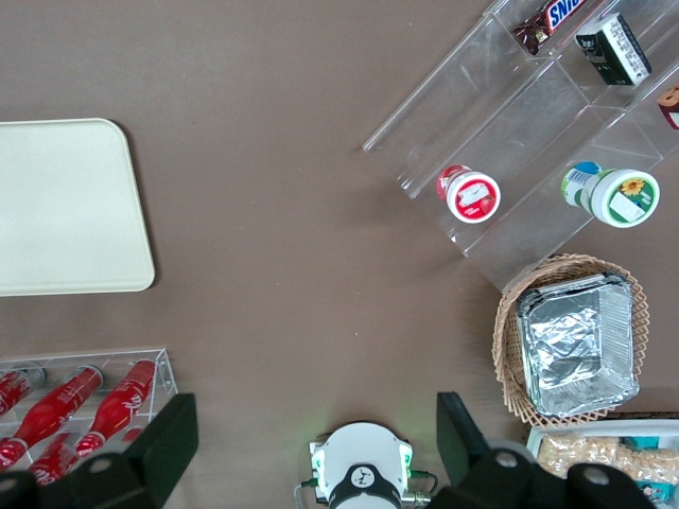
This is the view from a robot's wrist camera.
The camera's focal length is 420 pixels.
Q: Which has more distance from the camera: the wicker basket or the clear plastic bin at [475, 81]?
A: the wicker basket
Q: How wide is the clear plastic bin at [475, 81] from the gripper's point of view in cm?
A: 9.8 cm
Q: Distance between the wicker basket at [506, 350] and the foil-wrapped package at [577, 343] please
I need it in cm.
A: 9.9 cm
